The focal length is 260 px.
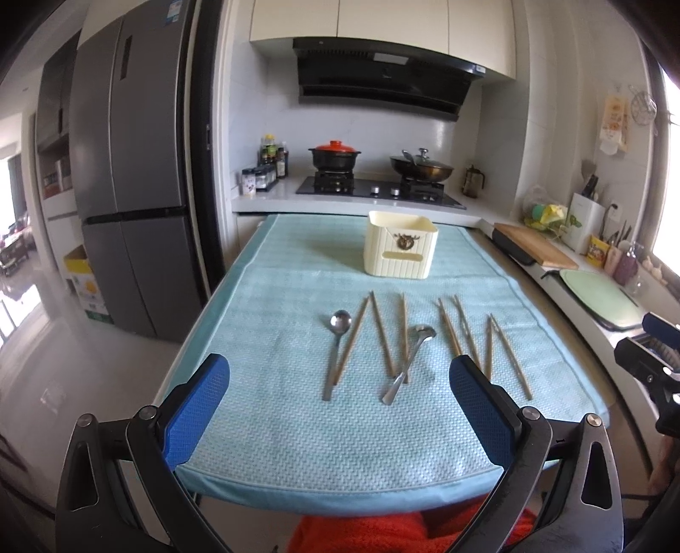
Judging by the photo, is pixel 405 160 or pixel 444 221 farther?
pixel 405 160

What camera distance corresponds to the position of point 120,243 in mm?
978

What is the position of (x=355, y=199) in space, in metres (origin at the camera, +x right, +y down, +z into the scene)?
(0.071, -0.331, 1.020)

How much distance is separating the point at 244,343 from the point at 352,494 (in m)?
0.30

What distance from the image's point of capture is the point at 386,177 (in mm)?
1464

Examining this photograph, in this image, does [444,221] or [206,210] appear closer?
[206,210]

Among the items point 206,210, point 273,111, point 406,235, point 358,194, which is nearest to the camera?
point 406,235

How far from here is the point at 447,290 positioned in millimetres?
596

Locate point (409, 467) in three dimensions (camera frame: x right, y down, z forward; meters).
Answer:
(0.086, 0.224, 0.250)

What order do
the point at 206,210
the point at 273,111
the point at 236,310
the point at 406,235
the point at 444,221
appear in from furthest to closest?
the point at 273,111 → the point at 444,221 → the point at 206,210 → the point at 406,235 → the point at 236,310

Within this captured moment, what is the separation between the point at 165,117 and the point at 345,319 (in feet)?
3.28

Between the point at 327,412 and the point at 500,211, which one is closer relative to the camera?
the point at 327,412

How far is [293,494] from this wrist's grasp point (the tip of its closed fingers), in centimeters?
22.9

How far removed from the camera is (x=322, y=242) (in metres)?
0.79

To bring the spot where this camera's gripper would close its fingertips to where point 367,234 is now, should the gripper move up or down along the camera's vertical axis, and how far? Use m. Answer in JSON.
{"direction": "up", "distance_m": 0.147}

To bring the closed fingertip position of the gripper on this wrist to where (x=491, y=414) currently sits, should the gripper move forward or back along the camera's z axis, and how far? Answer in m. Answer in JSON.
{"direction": "back", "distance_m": 0.062}

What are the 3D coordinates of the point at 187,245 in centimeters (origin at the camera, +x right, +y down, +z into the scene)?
(-64.0, -15.5, 98.2)

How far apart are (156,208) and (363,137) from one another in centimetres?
114.4

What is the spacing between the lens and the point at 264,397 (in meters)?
0.34

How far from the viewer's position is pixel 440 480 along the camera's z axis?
0.24 metres

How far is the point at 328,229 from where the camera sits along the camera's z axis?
876 mm

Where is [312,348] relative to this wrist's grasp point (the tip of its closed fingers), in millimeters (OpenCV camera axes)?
(-42, 76, 293)

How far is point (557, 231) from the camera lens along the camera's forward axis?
0.85m

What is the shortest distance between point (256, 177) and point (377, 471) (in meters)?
1.10

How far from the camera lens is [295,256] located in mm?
697

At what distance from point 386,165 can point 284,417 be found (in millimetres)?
1457

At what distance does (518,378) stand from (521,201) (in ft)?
3.36
